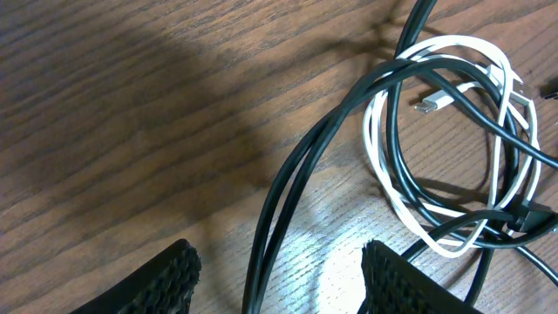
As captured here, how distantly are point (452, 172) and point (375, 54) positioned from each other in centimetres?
7.8

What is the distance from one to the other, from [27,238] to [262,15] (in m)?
0.149

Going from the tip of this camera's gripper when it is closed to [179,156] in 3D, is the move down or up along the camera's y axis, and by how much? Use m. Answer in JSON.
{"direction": "up", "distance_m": 0.034}

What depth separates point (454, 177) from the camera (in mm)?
158

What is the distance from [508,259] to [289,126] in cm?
15.3

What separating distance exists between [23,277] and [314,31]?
177mm

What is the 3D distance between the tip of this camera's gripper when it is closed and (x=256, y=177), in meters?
0.052

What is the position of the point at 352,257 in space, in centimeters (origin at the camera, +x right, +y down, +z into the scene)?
(3.8, 5.3, 15.0)

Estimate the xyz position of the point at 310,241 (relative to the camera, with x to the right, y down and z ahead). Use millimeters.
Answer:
(15, 43, 146)

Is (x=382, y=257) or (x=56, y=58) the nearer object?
(x=382, y=257)

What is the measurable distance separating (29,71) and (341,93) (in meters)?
0.143

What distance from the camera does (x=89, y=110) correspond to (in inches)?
5.01

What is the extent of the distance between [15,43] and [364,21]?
0.162m

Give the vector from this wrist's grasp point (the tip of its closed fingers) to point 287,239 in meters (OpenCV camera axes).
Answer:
(0.004, 0.008, 0.048)

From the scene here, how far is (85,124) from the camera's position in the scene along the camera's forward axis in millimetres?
127

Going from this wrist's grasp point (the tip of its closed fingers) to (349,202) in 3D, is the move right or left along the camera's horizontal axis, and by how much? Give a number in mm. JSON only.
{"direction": "right", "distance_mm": 36}

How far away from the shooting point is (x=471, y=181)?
0.525ft

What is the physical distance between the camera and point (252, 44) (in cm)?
13.8

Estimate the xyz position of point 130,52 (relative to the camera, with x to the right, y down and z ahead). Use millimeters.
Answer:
(-70, -48, 129)

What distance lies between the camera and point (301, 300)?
146mm

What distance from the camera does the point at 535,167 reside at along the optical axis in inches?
6.51

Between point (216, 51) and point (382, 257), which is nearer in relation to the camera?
point (382, 257)

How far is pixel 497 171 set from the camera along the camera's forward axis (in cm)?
16.1

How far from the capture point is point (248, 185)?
0.140m
